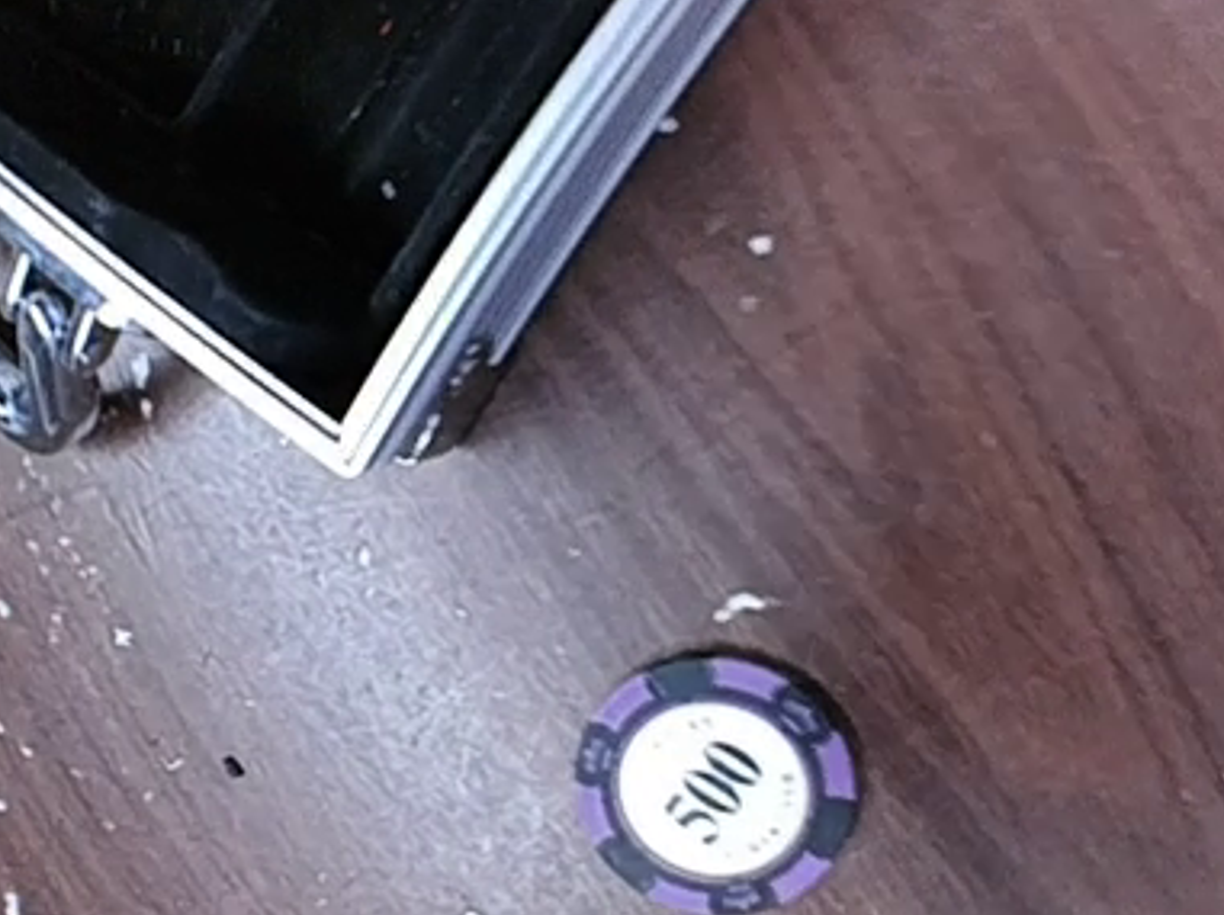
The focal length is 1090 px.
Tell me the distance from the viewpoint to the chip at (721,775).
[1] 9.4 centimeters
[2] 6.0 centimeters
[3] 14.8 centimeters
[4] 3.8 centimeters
3
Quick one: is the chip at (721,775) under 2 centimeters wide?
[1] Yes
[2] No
2
